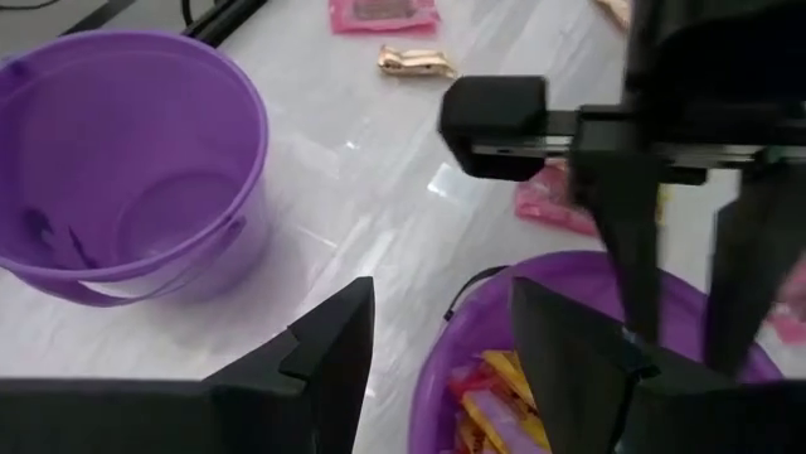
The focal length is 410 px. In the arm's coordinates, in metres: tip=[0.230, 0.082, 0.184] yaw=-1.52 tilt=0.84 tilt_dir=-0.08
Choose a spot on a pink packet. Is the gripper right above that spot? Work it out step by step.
Pink packet: pixel (544, 206)
Spot straight below the gripper: (381, 386)
Error right in the picture ≈ 0.134 m
Error up in the picture ≈ 0.144 m
Picture right, in the arm's axes = (cos(yaw), sin(yaw)) = (cos(-1.52), sin(-1.52)) = (0.051, -0.999)
Picture up, in the arm's axes = (-sin(yaw), cos(yaw)) = (0.999, 0.051)
Move = error right × picture right + error up × picture up = 0.134 × (0.051, -0.999) + 0.144 × (0.999, 0.051) = (0.151, -0.127) m
New position = tip + move = (0.230, 0.082) + (0.151, -0.127) = (0.381, -0.045) m
Length of the move = √(0.151² + (-0.127)²) = 0.197 m
Lined up (within 0.02 m)? 0.197 ≥ 0.02, so no
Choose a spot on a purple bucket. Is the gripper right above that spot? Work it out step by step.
Purple bucket: pixel (135, 124)
Spot straight below the gripper: (381, 386)
Error right in the picture ≈ -0.172 m
Error up in the picture ≈ 0.150 m
Picture right, in the arm's axes = (cos(yaw), sin(yaw)) = (cos(-1.52), sin(-1.52)) = (0.051, -0.999)
Picture up, in the arm's axes = (-sin(yaw), cos(yaw)) = (0.999, 0.051)
Move = error right × picture right + error up × picture up = -0.172 × (0.051, -0.999) + 0.150 × (0.999, 0.051) = (0.141, 0.179) m
New position = tip + move = (0.230, 0.082) + (0.141, 0.179) = (0.371, 0.261) m
Length of the move = √(0.141² + 0.179²) = 0.228 m
Lined up (within 0.02 m)? 0.228 ≥ 0.02, so no
